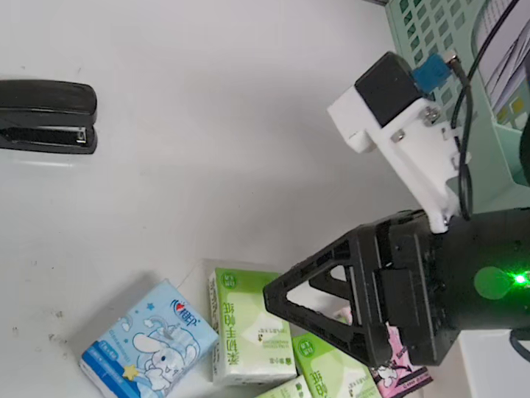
With the blue pack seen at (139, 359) as the reference, the black stapler lies to the left in the picture.
Toward the blue pack, the black stapler must move in the image in this vertical direction: down.
